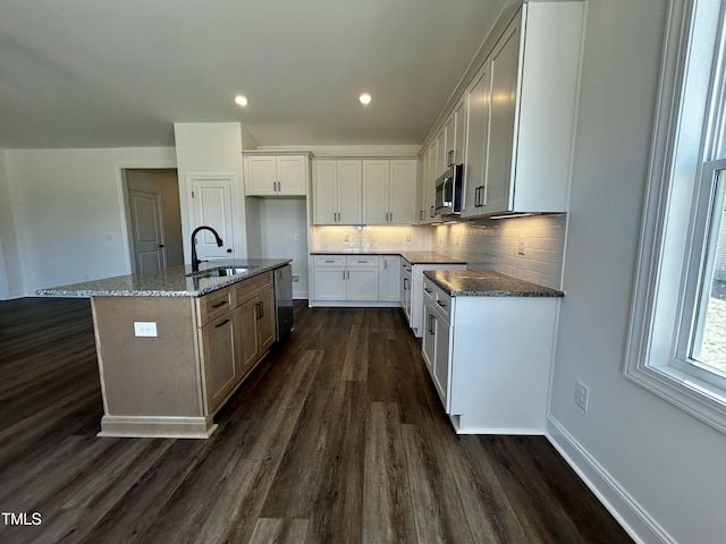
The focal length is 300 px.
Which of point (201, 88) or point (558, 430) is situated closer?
point (558, 430)

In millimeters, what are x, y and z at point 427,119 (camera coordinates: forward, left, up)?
(4016, -872, 2075)

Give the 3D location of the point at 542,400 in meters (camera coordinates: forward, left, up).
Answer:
(1.81, -1.10, -0.79)

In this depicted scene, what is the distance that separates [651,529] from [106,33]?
15.8 ft

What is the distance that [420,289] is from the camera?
3396 mm

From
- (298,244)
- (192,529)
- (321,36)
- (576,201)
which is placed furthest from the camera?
(298,244)

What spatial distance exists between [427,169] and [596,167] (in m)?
2.67

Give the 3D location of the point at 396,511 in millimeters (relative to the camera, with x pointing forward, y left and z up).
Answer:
(1301, -147, -1057)

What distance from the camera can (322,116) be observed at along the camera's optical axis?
13.0 feet

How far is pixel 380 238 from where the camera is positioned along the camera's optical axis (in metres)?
5.11

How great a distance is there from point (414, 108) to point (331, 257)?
2.34m

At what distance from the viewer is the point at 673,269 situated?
1120 millimetres

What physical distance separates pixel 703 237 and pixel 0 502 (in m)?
3.12

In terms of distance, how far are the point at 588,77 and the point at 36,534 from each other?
10.7 ft

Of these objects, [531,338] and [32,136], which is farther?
[32,136]

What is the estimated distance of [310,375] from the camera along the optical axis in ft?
8.38

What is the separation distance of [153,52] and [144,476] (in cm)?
353

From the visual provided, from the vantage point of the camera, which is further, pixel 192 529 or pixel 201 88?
pixel 201 88

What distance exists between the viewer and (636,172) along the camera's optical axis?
1.24 meters

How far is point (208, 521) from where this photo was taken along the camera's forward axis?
1.26m

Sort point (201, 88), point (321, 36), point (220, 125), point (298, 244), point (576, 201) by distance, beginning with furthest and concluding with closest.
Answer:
point (298, 244) > point (220, 125) > point (201, 88) > point (321, 36) > point (576, 201)

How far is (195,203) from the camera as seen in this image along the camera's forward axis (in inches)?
172

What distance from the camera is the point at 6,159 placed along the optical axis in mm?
5156
